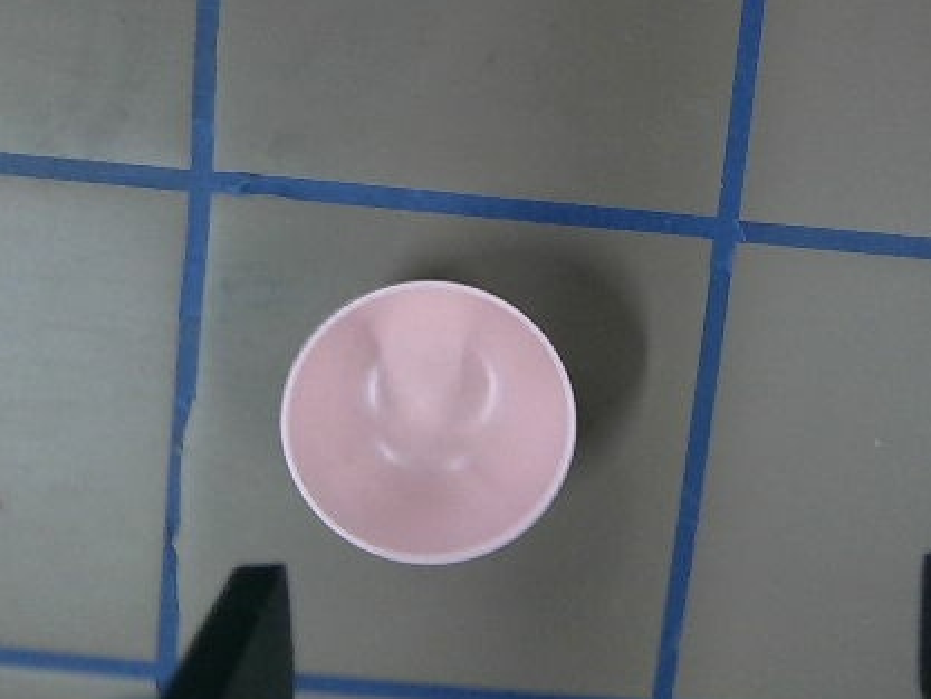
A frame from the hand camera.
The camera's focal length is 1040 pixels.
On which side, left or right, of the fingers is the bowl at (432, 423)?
Left.
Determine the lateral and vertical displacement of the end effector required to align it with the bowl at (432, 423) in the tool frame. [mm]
56 mm to the left and 72 mm down.
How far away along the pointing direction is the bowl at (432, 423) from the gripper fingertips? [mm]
307 mm.
